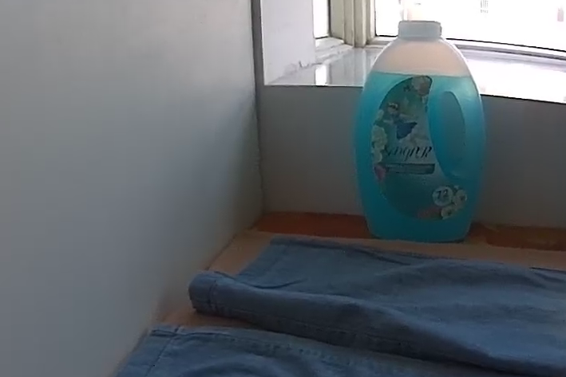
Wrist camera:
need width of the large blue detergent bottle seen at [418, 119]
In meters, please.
0.153 m
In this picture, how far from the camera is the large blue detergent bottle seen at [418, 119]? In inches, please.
21.0 in
